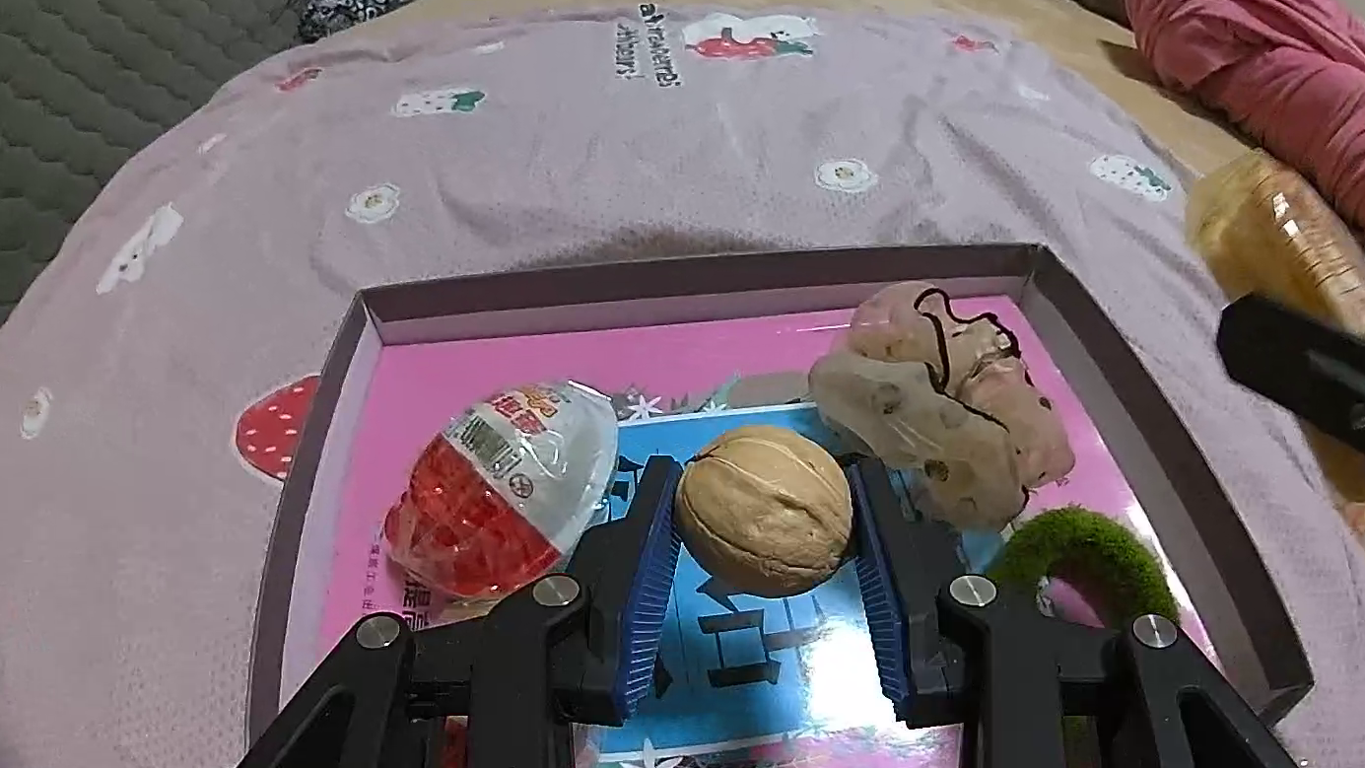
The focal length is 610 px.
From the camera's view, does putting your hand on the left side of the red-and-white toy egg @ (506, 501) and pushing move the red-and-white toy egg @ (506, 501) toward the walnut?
yes

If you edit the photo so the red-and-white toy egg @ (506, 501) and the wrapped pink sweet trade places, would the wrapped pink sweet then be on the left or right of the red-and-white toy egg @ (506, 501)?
left

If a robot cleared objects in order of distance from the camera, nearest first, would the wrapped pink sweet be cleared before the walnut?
no

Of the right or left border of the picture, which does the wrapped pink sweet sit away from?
left

